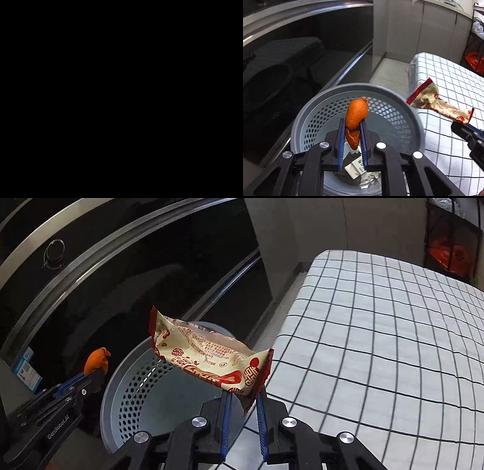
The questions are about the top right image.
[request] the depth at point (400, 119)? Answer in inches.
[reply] 11 in
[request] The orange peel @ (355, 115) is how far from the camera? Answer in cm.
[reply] 11 cm
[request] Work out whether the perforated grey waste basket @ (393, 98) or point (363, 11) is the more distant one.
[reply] point (363, 11)
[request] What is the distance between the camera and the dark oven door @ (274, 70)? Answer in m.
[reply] 0.21 m
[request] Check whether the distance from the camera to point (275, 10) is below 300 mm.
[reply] yes
